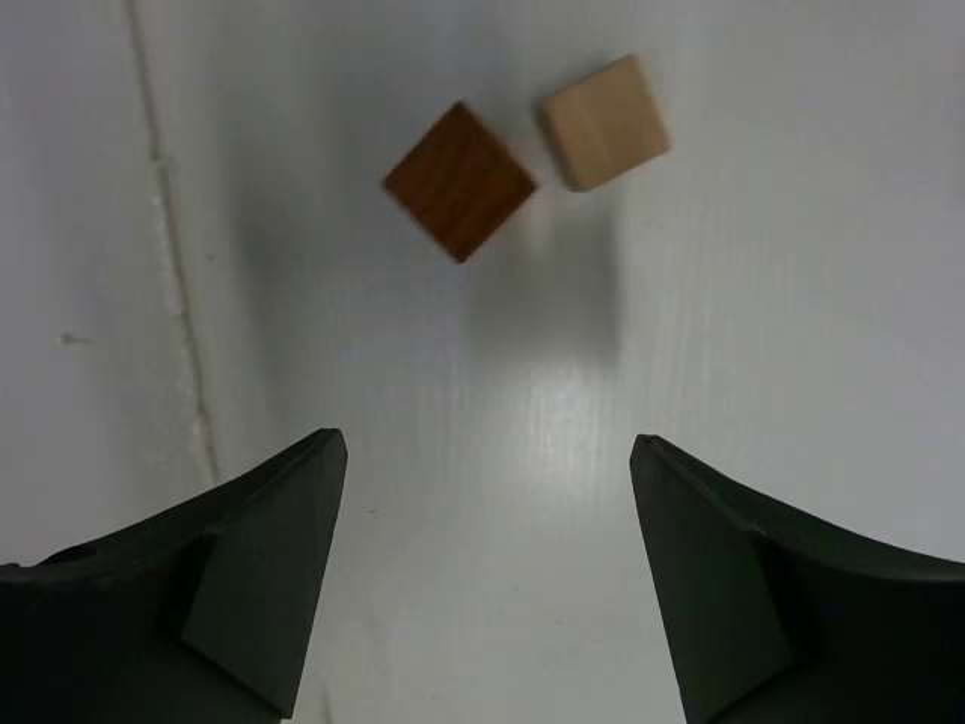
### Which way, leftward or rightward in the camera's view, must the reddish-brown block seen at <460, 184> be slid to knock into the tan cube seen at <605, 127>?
rightward

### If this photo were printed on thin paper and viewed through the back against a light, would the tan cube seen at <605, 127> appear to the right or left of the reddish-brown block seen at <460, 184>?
left

